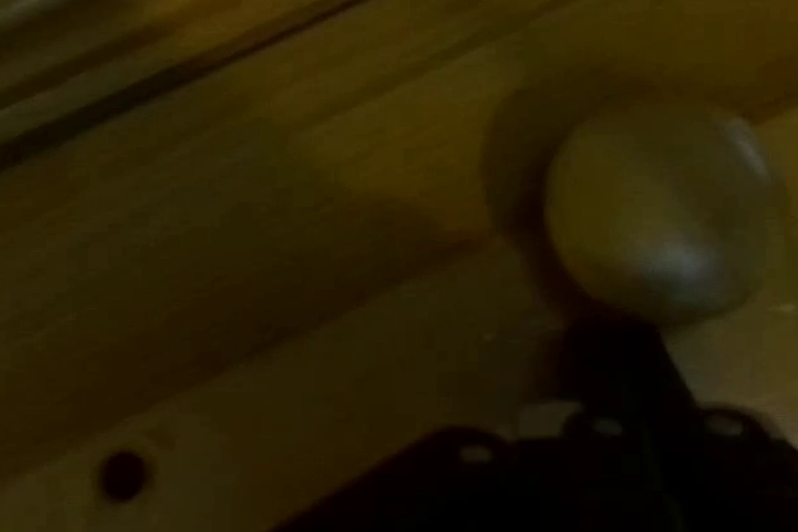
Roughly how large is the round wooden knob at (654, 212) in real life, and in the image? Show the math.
Real size ≈ 4.0 cm
Edge pixels: (545, 212), (778, 212)
Size in pixels = 778 - 545 = 233 px
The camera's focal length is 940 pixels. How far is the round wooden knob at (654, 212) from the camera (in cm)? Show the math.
Distance from the camera = focal length * real size / size in pixels = 940 * 4.0 / 233 = 16.1 cm
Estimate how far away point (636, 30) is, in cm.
18.9
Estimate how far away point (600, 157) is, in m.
0.162
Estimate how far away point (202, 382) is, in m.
0.166
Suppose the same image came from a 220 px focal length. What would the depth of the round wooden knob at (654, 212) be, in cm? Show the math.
Distance from the camera = focal length * real size / size in pixels = 220 * 4.0 / 233 = 3.8 cm
